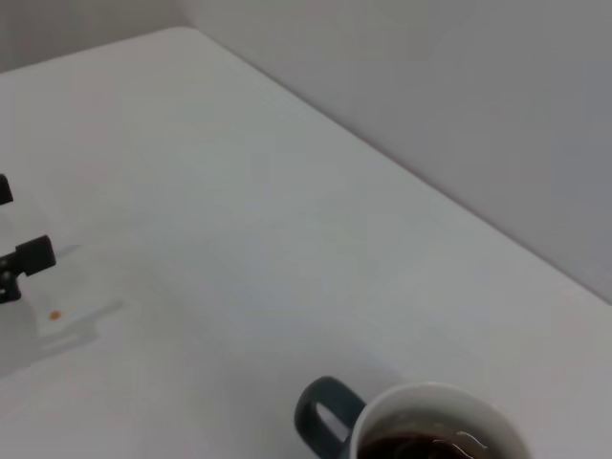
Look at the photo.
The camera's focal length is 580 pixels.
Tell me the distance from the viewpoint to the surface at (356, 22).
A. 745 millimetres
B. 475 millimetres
B
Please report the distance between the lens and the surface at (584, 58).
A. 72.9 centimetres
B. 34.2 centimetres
B
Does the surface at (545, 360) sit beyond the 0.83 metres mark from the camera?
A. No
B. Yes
A
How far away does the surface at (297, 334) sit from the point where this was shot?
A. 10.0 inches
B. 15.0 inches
B
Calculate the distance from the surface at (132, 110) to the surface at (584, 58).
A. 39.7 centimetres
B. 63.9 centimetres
A
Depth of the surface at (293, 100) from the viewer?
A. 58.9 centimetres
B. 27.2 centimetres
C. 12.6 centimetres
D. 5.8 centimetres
A
